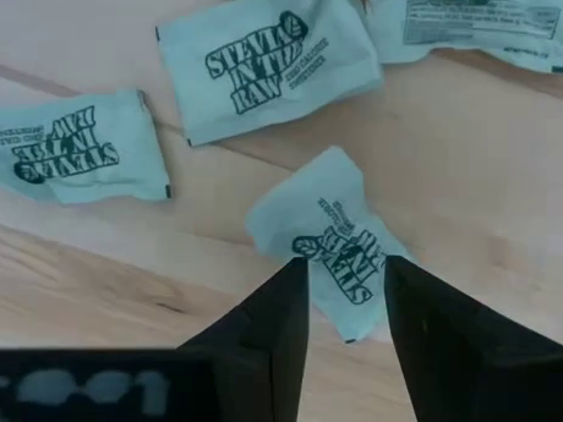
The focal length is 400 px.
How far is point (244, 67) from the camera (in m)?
0.111
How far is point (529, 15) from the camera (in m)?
0.107
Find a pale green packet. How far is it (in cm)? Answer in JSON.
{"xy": [272, 54], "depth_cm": 10.9}
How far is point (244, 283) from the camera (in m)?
0.126
